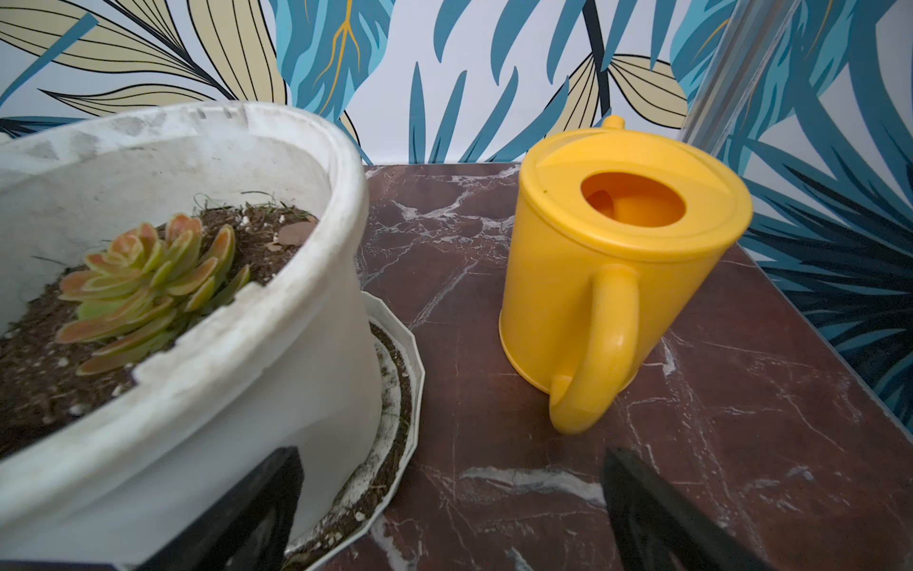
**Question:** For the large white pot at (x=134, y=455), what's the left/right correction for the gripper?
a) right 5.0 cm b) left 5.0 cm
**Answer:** b)

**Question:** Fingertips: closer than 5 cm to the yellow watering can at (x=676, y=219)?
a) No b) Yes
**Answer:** a)

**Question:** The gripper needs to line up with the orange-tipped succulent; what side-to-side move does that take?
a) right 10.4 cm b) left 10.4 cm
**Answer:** b)

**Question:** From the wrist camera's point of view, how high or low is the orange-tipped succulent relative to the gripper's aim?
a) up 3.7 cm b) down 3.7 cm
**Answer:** a)

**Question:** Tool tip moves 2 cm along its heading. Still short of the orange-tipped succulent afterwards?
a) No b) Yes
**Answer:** b)

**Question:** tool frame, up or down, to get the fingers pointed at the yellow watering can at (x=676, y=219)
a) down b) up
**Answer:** b)

